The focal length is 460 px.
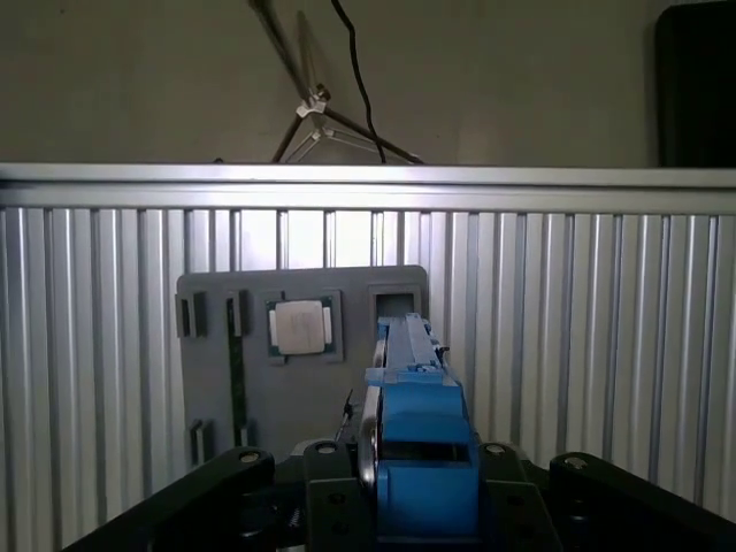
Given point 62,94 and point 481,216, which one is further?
point 62,94

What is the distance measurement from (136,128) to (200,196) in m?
0.976

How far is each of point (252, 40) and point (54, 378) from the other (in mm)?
1046

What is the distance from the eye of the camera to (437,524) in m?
0.098

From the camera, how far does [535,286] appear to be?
0.377 meters

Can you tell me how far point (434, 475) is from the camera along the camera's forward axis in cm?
9.9

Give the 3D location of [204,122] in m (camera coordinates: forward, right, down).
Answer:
(1.169, -0.421, -0.413)

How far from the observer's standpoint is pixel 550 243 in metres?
0.376

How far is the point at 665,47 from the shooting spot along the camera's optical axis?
1.091 meters

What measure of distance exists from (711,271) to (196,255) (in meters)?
0.431

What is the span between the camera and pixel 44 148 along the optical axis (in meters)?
1.170

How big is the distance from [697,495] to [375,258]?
0.340 metres

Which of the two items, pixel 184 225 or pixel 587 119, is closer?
pixel 184 225

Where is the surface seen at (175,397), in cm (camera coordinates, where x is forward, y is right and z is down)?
(38.3, -16.2, 9.7)

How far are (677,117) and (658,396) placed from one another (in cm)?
97.9

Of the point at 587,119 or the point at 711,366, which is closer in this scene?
the point at 711,366

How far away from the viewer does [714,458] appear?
14.98 inches

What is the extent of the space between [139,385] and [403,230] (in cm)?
25.8

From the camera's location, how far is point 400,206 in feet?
1.228

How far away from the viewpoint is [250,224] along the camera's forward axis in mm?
376

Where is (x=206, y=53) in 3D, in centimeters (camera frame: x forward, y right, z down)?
(116.3, -41.4, -59.0)
